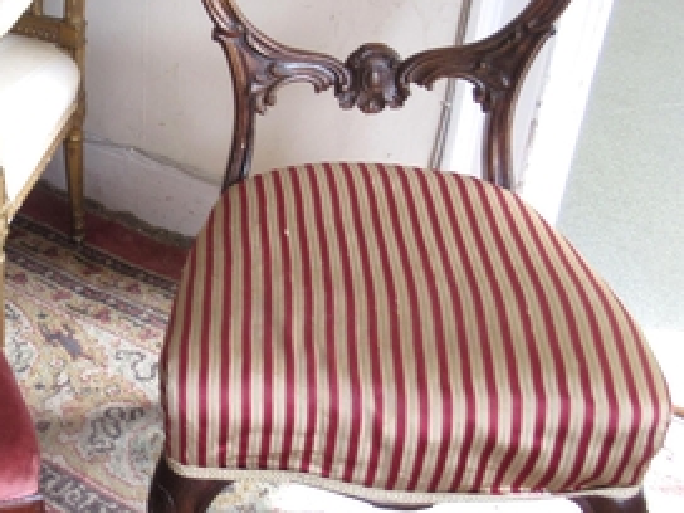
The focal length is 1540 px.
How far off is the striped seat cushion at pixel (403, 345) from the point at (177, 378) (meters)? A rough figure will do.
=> 0.2 meters
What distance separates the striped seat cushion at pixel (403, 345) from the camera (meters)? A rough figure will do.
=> 1.4 meters
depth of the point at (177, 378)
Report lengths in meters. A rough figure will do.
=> 1.5 meters
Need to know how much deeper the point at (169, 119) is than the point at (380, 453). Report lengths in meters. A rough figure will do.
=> 0.8 meters
